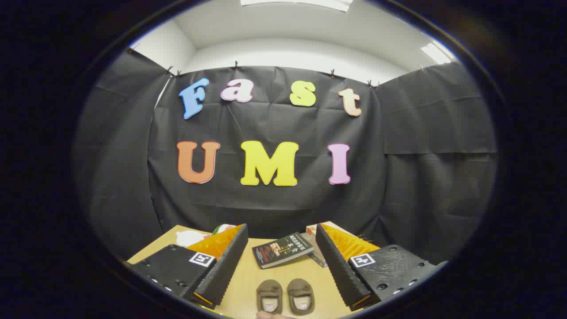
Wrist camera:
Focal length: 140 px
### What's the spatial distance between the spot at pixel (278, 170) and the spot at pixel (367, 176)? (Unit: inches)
The distance is about 26.5 in.

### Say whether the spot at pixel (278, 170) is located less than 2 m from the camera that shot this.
Yep

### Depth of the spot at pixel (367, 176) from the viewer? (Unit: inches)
Approximately 38.1 in.

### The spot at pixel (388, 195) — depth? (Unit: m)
It's roughly 0.898 m from the lens.

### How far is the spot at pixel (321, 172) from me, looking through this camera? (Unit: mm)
927 mm from the camera.

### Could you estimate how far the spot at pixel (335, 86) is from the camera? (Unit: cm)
Maybe 102.8 cm.

